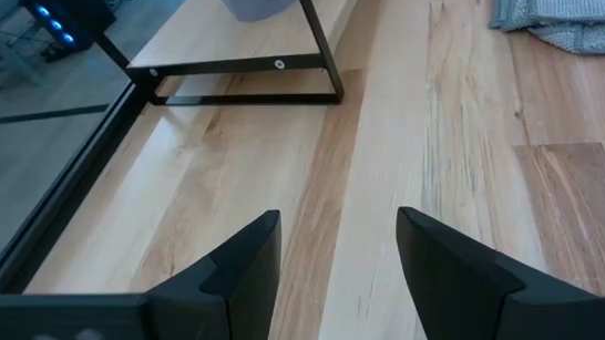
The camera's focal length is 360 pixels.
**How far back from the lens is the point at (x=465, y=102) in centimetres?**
22.7 cm.

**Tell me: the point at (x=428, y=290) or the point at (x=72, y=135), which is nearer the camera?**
The point at (x=428, y=290) sits closer.

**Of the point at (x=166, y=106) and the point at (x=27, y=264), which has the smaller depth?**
The point at (x=27, y=264), it seems.

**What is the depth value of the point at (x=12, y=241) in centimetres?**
About 26.5 cm from the camera.

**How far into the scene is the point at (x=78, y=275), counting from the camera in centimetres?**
Somewhere near 24.9 cm.

